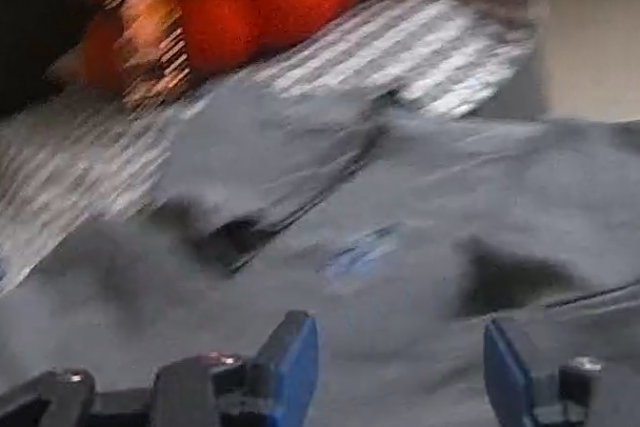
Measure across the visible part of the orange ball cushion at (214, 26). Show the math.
Real size ≈ 7.9 cm
Opposite edges: (184, 34), (256, 16)
Size in the image = √((256 - 184)² + (34 - 16)²) = 74 px
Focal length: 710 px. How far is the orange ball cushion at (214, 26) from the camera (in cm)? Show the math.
Depth = focal length × real size / size in the image = 710 × 7.9 / 74 = 75.8 cm
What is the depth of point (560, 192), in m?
0.346
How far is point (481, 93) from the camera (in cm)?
72.7
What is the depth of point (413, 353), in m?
0.277
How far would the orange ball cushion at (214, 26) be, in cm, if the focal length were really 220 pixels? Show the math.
Depth = focal length × real size / size in the image = 220 × 7.9 / 74 = 23.5 cm
